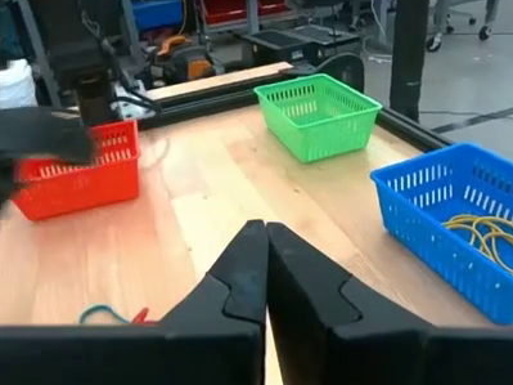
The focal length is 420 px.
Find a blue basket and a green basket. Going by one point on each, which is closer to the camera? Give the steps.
Blue basket: pixel (459, 180), depth: about 39.6 cm
Green basket: pixel (316, 94), depth: about 61.3 cm
Depths: 39.6 < 61.3
Closer to the camera: blue basket
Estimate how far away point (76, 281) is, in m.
0.374
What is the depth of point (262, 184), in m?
0.477
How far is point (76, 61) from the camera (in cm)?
55.5
